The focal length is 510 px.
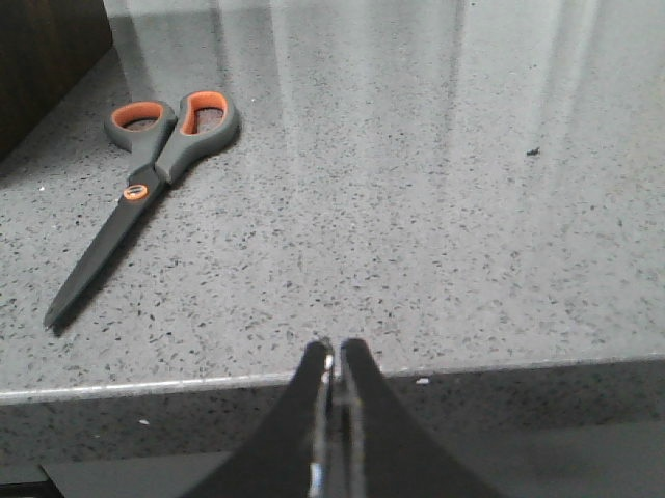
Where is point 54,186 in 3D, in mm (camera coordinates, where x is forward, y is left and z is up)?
(266, 146, 27)

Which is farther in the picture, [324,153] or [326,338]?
[324,153]

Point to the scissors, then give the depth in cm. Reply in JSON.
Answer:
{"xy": [147, 176], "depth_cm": 25.3}

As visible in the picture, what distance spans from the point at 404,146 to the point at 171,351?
0.173 meters

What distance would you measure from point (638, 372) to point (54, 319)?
0.649 ft

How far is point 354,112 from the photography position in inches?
12.84

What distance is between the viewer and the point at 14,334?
0.184m

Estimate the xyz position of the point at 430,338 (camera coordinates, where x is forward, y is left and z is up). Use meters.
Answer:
(0.174, -0.032, -0.034)

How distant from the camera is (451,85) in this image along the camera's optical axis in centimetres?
35.5

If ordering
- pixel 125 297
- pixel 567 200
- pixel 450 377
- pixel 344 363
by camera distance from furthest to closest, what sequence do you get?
pixel 567 200, pixel 125 297, pixel 450 377, pixel 344 363

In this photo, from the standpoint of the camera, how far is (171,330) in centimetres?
18.2

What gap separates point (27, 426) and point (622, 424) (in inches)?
7.77

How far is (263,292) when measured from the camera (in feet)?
0.643

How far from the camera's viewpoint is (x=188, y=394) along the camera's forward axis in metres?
0.163

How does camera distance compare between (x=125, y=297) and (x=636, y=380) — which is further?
(x=125, y=297)

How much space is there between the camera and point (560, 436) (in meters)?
0.175

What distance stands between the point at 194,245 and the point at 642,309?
176 mm

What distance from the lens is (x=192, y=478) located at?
178 mm
